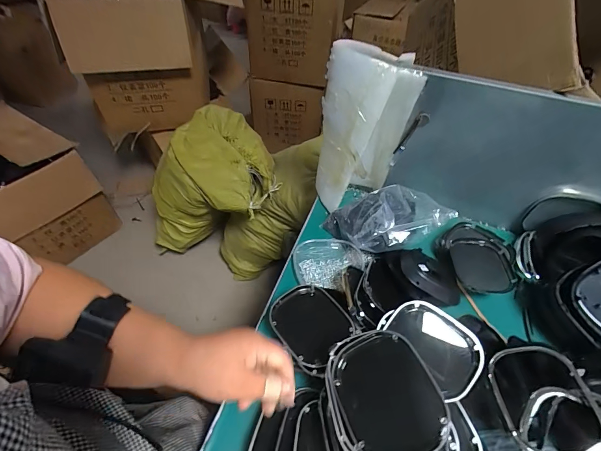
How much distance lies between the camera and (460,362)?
47.4 centimetres

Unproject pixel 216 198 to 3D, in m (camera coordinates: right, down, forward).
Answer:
(-0.296, -0.094, 1.106)

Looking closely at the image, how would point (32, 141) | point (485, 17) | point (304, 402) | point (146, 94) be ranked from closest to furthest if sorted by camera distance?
point (304, 402)
point (485, 17)
point (146, 94)
point (32, 141)

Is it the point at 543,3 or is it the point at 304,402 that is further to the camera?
the point at 543,3

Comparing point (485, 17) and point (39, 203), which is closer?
point (485, 17)

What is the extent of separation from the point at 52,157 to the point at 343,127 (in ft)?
5.166

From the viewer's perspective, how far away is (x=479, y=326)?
22.74 inches

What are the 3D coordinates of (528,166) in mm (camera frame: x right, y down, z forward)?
(465, -121, 637)

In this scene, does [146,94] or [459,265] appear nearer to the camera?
[459,265]

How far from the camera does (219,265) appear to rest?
62.42 inches

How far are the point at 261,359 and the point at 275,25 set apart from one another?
148.2cm

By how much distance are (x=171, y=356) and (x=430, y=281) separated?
1.619 ft

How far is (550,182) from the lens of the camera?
0.642 m

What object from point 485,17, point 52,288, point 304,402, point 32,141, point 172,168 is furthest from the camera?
point 32,141

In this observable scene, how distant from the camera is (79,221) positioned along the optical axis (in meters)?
1.539

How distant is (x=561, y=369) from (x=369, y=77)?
0.600 m

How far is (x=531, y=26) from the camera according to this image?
72.8 centimetres

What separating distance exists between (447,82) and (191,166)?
934mm

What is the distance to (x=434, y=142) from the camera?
65.5 cm

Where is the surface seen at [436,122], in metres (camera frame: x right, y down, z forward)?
(0.267, -0.202, 0.615)

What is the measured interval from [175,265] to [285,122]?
3.528ft

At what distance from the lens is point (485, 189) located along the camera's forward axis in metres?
0.706

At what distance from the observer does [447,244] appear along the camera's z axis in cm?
68.5
